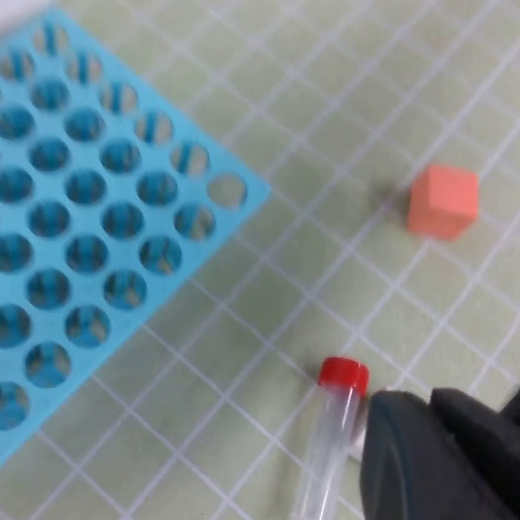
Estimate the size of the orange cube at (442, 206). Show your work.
Physical span ~ 5.3 cm
Edge pixels: (439, 238), (448, 166)
Span in the image = sqrt((448 - 439)**2 + (238 - 166)**2) = 73 px
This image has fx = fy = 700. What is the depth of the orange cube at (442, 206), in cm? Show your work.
Distance from the camera = focal length * physical span / span in the image = 700 * 5.3 / 73 = 50.8 cm
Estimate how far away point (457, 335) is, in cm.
50.1
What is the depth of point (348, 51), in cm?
60.4
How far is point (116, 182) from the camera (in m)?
0.462
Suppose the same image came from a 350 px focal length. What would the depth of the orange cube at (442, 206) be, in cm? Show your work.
Distance from the camera = focal length * physical span / span in the image = 350 * 5.3 / 73 = 25.4 cm
